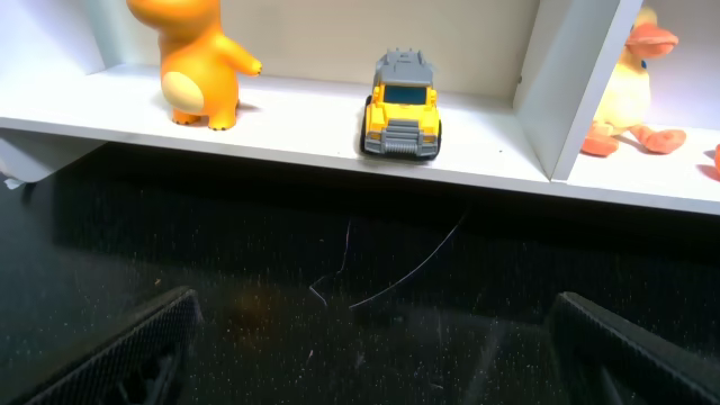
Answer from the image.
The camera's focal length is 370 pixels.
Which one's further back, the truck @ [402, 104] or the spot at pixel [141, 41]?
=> the spot at pixel [141, 41]
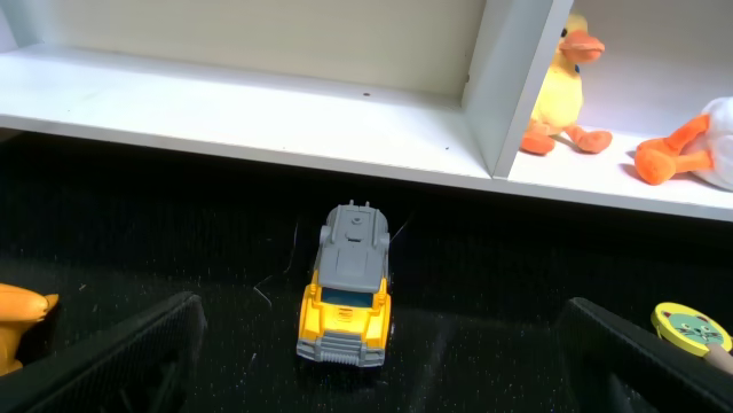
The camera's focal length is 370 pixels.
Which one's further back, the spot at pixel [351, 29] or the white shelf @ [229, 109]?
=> the spot at pixel [351, 29]
